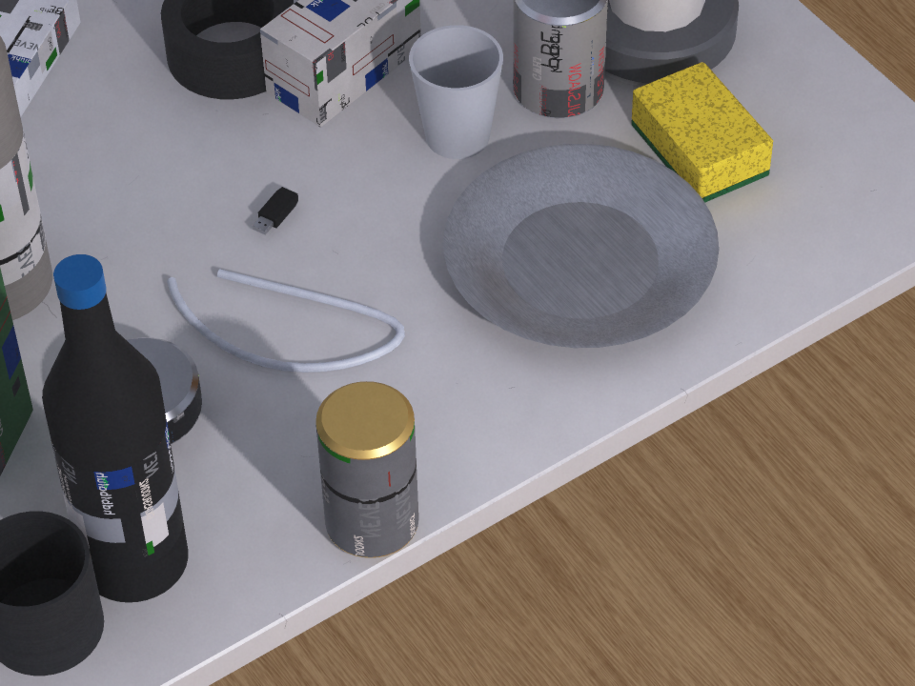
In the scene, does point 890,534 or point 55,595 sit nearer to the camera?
point 55,595

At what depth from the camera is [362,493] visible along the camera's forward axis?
169.5cm

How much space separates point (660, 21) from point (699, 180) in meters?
0.16

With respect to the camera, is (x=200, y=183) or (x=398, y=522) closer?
(x=398, y=522)

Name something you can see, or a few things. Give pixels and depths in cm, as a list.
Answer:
- plate [580, 246]: 193.7 cm
- bottle [112, 444]: 160.1 cm

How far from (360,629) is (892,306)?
80.3cm

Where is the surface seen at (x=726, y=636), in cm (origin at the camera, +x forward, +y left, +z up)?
(282.4, -30.2, -33.0)

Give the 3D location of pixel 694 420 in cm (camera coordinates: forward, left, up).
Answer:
(302.1, -28.4, -9.3)

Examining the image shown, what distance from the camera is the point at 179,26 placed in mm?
2037

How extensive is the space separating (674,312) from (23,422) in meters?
0.48

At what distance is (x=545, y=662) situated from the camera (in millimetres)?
2805

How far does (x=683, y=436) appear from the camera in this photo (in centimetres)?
300.6

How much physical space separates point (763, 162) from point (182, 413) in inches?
19.86

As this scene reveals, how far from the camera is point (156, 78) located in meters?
2.07

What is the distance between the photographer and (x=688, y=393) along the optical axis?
6.074 feet

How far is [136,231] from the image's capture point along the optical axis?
1959 millimetres

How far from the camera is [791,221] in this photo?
6.416 ft

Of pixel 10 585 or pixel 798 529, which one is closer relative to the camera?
pixel 10 585
